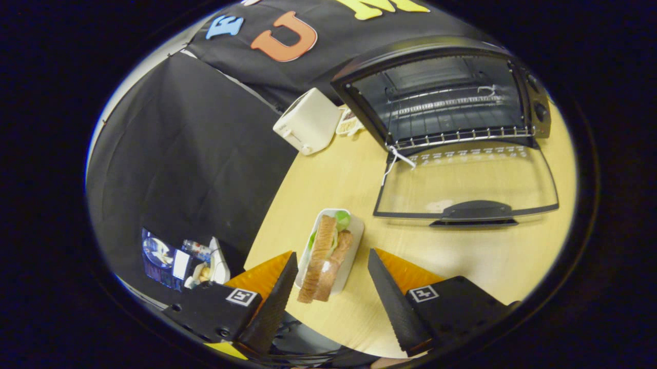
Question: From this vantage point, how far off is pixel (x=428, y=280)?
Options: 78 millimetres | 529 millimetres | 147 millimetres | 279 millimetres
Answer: 78 millimetres

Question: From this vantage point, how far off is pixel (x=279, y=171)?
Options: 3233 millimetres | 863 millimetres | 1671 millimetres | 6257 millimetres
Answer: 863 millimetres

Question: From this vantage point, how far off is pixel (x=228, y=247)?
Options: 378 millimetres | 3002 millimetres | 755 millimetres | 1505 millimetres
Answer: 755 millimetres

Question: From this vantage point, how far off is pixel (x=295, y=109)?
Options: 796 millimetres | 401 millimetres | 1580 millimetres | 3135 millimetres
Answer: 401 millimetres

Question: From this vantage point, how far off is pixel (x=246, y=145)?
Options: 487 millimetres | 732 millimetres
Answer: 732 millimetres

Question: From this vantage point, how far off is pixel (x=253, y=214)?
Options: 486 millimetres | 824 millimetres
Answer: 824 millimetres

